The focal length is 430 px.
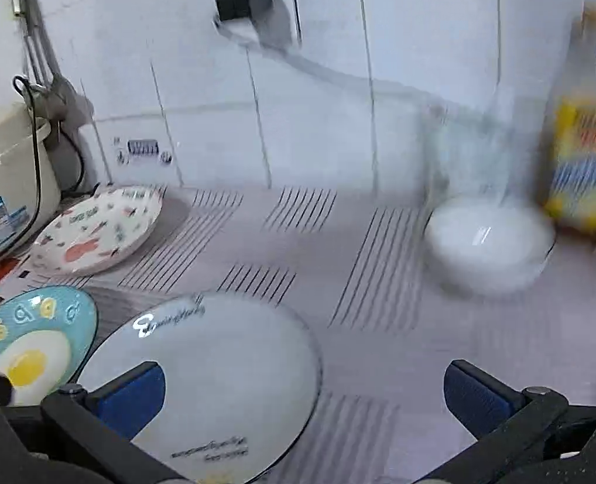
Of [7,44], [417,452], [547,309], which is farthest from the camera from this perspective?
[7,44]

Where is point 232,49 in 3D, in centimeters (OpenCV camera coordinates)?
(-8.2, -24.3, 50.6)

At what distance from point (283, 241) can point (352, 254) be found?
86 mm

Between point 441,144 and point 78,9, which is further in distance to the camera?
point 78,9

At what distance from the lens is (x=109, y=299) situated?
46.3cm

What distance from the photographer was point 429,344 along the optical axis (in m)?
0.355

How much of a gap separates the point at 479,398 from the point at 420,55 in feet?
1.401

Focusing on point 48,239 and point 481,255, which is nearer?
point 481,255

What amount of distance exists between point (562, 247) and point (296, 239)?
1.032 ft

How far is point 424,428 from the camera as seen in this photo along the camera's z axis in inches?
11.31

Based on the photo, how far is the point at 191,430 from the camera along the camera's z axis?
30.9cm

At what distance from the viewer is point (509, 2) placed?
368 mm

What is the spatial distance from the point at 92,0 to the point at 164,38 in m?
0.145

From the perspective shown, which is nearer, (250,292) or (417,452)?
(417,452)

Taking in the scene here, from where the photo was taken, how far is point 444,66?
1.431ft

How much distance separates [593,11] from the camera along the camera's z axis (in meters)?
0.302

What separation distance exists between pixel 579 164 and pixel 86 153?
731mm

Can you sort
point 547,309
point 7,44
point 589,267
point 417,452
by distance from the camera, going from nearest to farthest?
point 417,452, point 547,309, point 589,267, point 7,44

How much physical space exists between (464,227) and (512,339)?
12.0cm

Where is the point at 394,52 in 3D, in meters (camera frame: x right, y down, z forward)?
(0.107, -0.213, 0.447)

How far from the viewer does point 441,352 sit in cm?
34.5

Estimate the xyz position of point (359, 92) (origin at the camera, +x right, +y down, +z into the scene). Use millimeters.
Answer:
(71, -177, 490)

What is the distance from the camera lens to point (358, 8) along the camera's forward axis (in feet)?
1.412
